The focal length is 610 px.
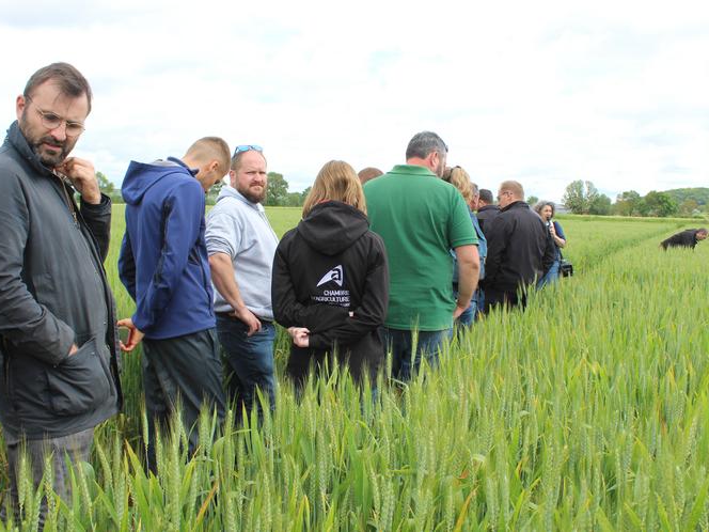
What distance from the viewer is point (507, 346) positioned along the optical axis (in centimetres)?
302

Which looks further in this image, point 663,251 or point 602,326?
point 663,251

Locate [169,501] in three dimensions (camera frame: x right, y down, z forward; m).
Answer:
(-0.34, 0.43, 1.12)

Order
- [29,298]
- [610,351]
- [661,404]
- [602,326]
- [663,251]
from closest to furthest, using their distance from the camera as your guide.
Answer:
[29,298], [661,404], [610,351], [602,326], [663,251]

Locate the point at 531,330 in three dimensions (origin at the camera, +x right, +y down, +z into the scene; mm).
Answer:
(1009, 369, 3497)

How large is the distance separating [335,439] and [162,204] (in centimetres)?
156

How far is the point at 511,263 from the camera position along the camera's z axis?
5504 millimetres

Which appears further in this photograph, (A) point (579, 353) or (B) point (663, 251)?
(B) point (663, 251)

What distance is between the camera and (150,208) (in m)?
2.68

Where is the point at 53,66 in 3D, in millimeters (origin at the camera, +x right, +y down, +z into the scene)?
(-946, -627, 1931)

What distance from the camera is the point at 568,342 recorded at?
9.97ft

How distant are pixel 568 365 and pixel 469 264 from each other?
1.36 m

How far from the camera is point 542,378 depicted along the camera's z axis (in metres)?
2.26

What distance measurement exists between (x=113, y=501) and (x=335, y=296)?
1.81 m

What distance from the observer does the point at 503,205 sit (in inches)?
232

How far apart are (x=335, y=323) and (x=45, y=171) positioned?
146 cm

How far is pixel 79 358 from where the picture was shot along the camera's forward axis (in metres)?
1.92

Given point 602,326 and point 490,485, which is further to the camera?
point 602,326

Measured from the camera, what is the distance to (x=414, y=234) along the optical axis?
356 centimetres

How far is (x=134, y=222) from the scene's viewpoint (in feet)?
9.26

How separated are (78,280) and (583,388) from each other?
1.76 m

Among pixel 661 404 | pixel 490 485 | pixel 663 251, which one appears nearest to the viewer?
pixel 490 485

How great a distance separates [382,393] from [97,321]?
999mm
